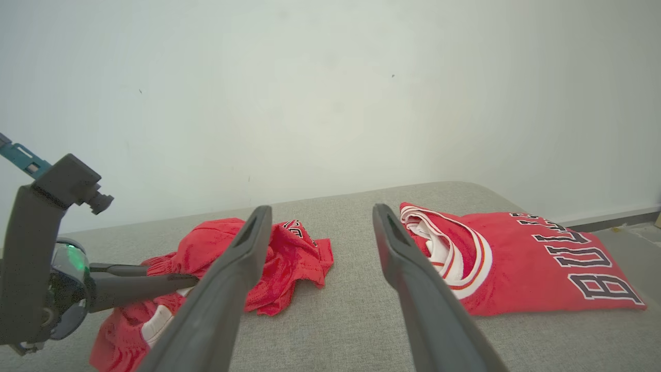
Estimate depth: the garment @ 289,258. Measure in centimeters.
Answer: The depth is 27.4 centimeters.
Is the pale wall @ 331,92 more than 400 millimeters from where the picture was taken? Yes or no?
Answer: Yes.
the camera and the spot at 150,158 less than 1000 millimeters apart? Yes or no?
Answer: Yes.
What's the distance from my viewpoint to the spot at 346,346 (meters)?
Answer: Its depth is about 0.216 meters.
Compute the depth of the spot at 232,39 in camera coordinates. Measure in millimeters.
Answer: Roughly 527 millimeters.
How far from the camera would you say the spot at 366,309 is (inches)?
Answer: I'd estimate 9.6 inches.
